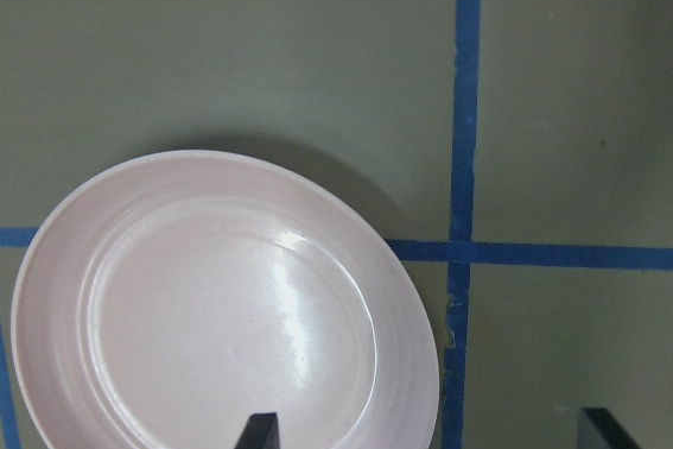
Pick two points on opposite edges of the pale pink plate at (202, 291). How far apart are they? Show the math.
Physical span: about 19.9 cm
Edge pixels: (12, 332), (430, 332)
Span in pixels = 430 - 12 = 418 px
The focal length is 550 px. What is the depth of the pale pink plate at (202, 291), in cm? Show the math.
Depth = focal length * physical span / span in pixels = 550 * 19.9 / 418 = 26.2 cm
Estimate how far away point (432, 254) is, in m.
0.248
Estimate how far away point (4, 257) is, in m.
0.280
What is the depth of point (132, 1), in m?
0.239
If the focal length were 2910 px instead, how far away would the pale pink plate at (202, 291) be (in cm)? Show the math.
Depth = focal length * physical span / span in pixels = 2910 * 19.9 / 418 = 138.5 cm
